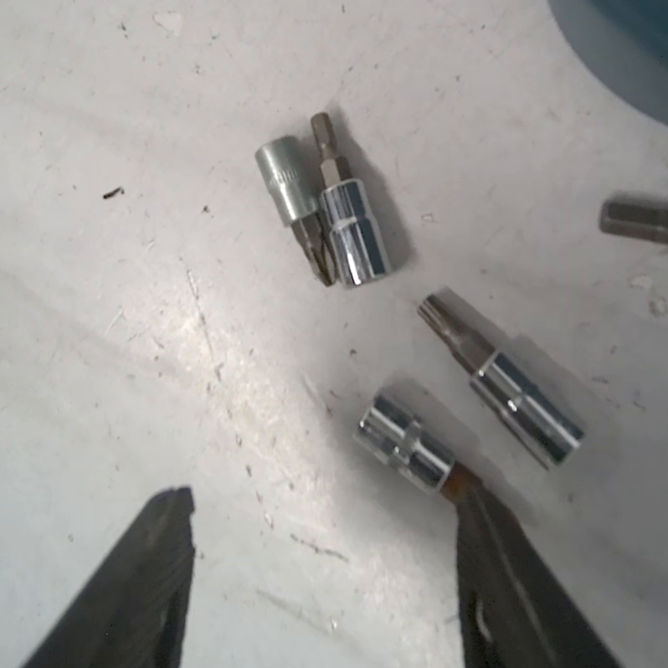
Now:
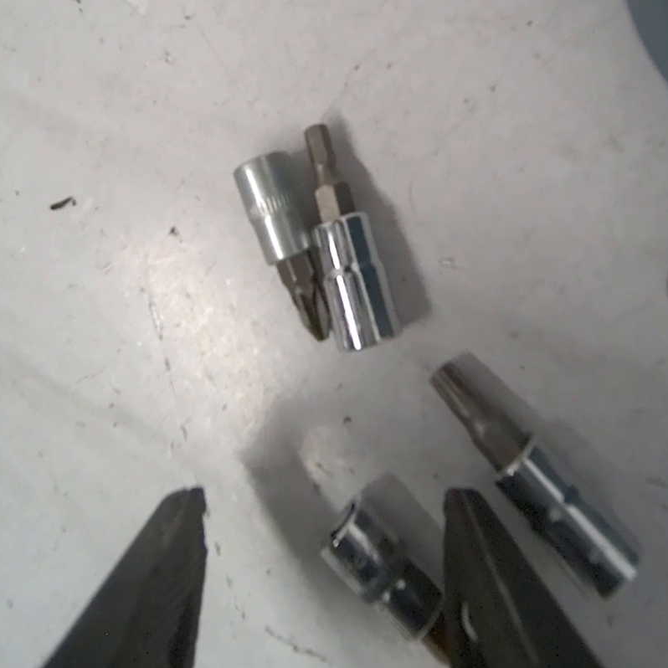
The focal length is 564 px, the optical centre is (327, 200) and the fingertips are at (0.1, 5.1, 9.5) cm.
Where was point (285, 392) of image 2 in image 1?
[300, 333]
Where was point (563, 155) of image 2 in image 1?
[514, 127]
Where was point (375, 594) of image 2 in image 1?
[397, 460]
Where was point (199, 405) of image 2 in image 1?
[230, 351]
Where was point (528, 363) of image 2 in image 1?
[495, 293]
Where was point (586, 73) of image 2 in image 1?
[528, 62]
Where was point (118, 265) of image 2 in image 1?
[160, 240]
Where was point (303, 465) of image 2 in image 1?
[318, 394]
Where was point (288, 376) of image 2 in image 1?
[303, 320]
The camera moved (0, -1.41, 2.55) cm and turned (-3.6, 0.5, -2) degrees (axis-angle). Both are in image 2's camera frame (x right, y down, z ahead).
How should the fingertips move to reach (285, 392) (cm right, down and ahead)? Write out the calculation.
Same point in image 1: (300, 333)
Lens distortion: small
With the camera's turn undone = (300, 333) rotated by (3.6, -0.5, 2) degrees = (291, 295)
Disparity in y = 295 − 392 = -97 px
Pixels from centre = 295 − 200 = 95 px
Depth = (focal length × move down − pixels from centre × move ahead) ÷ disparity = (564 × (-1.41) − 95 × 2.55) ÷ (-97) = (-795.24 − 242.25) ÷ (-97) = -1037.49 ÷ (-97) = 10.7 cm
Right of the camera ≈ -0.8 cm
Down from the camera ≈ 3.4 cm
Offset = (right, down, depth) − fingertips = (-0.8, 3.4, 10.7) − (0.1, 5.1, 9.5) = (-0.9, -1.7, 1.2) cm
Would closing now pinch that exact spot? no
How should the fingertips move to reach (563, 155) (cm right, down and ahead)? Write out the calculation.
Same point in image 1: (514, 127)
Lens distortion: small
With the camera's turn undone = (514, 127) rotated by (3.6, -0.5, 2) degrees = (513, 97)
Disparity in y = 97 − 155 = -58 px
Pixels from centre = 97 − 200 = -103 px
Depth = (focal length × move down − pixels from centre × move ahead) ÷ disparity = (564 × (-1.41) − (-103) × 2.55) ÷ (-58) = (-795.24 − (-262.65)) ÷ (-58) = -532.59 ÷ (-58) = 9.2 cm
Right of the camera = (x − centre x) × depth ÷ focal length = (563 − 327) × 9.2 ÷ 564 = 3.8 cm
Down from the camera = (y − centre y) × depth ÷ focal length = (155 − 200) × 9.2 ÷ 564 = -0.7 cm
Offset = (right, down, depth) − fingertips = (3.8, -0.7, 9.2) − (0.1, 5.1, 9.5) = (3.7, -5.8, -0.3) cm
Would closing now pinch that exact spot? no
